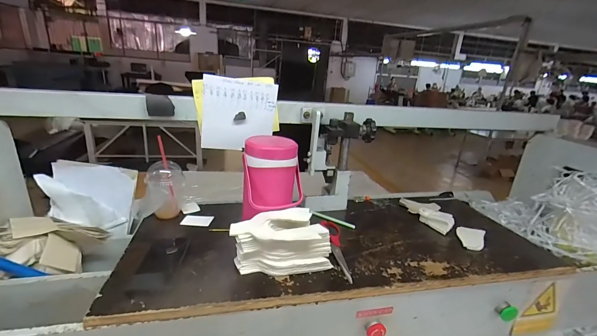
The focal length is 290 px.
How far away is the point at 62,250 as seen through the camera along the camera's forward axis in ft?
2.121

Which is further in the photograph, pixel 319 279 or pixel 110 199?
pixel 110 199

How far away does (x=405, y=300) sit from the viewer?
1.910 ft

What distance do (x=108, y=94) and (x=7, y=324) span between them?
0.524 meters

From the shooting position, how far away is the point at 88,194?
0.798 metres

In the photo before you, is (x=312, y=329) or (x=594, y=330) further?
(x=594, y=330)

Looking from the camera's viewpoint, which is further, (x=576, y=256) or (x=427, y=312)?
(x=576, y=256)

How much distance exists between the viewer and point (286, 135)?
33.69 inches

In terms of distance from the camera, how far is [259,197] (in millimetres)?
639

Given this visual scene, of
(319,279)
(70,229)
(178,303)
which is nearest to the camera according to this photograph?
(178,303)

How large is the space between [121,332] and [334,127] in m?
0.687

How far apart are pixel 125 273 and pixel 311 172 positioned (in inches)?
19.71

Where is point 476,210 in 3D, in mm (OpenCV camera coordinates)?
(591, 140, 970)

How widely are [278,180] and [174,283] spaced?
0.941ft

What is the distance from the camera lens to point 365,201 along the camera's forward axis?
3.173 feet

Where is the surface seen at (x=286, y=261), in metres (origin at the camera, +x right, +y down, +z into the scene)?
(-0.025, 0.186, 0.576)

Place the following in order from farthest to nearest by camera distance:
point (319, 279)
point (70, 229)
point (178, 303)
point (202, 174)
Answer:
point (202, 174) > point (70, 229) > point (319, 279) > point (178, 303)

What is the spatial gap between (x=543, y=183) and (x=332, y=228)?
0.814 meters

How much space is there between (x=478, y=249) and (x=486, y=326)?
0.171 meters

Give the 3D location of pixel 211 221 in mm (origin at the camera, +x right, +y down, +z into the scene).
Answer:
(-232, 141, 774)

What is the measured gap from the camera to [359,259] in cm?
65.1

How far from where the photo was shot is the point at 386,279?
1.925ft

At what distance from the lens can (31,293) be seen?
1.878ft
